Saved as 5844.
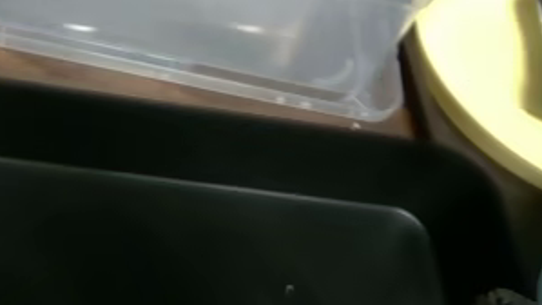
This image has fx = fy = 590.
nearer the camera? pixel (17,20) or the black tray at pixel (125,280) the black tray at pixel (125,280)
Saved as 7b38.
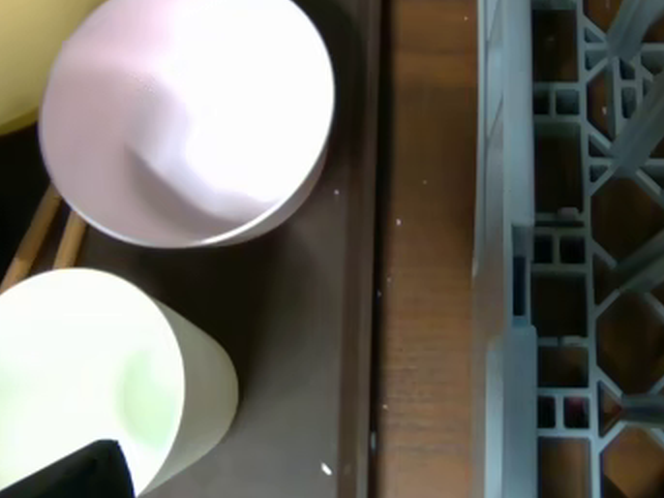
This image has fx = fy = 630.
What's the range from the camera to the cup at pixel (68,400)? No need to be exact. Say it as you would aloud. two hundred thirty-nine millimetres
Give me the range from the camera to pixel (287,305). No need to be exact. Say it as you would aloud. two hundred eighty-one millimetres
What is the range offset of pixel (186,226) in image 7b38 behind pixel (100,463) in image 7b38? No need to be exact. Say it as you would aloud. one hundred ninety-seven millimetres
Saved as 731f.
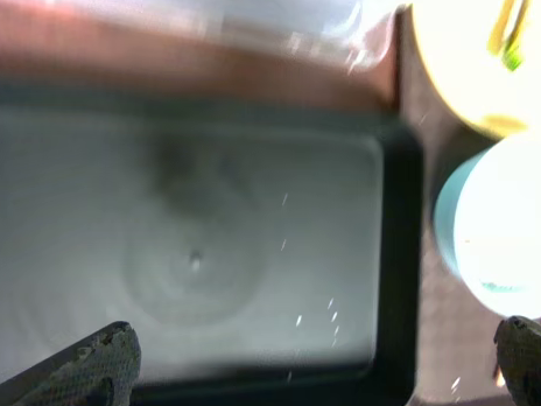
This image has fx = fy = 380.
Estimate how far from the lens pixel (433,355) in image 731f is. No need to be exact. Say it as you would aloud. two hundred sixty-nine millimetres
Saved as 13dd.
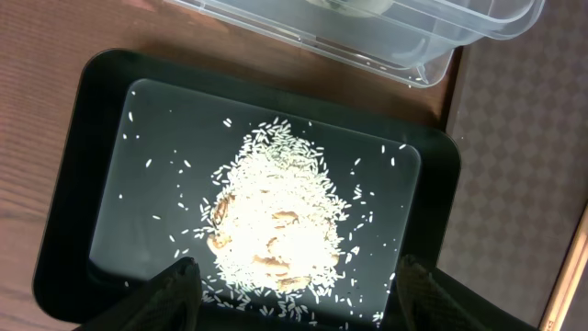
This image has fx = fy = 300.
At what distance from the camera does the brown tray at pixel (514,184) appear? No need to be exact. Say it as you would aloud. two hundred sixty millimetres
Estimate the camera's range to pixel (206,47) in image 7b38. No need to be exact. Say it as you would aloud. two hundred ninety-one millimetres
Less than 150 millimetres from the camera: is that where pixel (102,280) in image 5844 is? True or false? false
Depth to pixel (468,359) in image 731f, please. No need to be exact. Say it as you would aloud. two hundred seventy-four millimetres
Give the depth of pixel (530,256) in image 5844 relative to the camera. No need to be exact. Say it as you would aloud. two hundred ninety-five millimetres
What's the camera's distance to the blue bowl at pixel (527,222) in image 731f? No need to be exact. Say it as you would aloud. two hundred fifty-seven millimetres
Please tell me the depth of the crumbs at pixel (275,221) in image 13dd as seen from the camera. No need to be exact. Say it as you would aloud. two hundred forty-one millimetres
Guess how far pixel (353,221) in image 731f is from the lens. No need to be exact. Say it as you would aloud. two hundred fifty-six millimetres
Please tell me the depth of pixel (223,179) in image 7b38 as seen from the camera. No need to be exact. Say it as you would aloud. two hundred ninety-nine millimetres
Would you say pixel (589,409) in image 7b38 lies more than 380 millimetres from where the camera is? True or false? false
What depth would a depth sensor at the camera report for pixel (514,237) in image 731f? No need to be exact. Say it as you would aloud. two hundred fifty-five millimetres
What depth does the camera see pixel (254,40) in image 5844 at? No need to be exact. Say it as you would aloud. two hundred ninety millimetres
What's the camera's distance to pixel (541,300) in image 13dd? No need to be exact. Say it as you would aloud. two hundred sixty-four millimetres
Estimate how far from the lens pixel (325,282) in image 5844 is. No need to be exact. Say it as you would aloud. two hundred fifty-one millimetres
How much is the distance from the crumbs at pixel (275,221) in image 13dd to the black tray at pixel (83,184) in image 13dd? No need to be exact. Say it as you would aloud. one hundred forty-four millimetres
